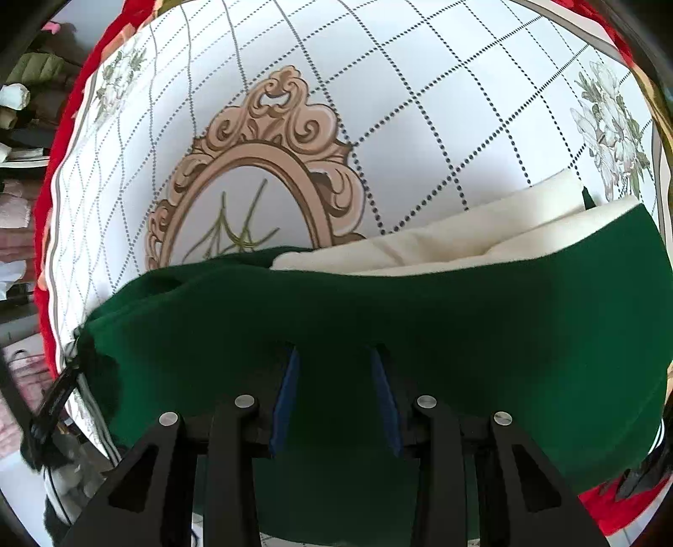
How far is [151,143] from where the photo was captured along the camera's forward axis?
0.651ft

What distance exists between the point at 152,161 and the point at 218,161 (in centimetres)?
10.0

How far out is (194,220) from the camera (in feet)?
0.64

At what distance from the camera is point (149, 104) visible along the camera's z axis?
19.7cm

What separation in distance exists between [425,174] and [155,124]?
28.7cm

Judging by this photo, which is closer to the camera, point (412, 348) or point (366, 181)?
point (412, 348)

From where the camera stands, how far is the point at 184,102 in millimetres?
186

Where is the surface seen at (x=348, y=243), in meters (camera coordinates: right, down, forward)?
(0.009, -0.028, 0.173)

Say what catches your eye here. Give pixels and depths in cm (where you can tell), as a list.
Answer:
- white sheet (421, 105): 14.8 cm
- green garment (379, 320)

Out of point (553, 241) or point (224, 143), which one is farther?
point (224, 143)

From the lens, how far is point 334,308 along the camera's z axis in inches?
5.00

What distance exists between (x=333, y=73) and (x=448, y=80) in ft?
0.30

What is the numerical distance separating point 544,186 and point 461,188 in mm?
73

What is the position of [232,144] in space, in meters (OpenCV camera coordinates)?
(-0.084, -0.117, 0.180)

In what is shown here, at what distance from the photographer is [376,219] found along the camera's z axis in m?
0.17

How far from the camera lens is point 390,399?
0.08 meters

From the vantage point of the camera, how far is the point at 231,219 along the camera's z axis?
188 mm

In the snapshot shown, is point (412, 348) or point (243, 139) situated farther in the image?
point (243, 139)
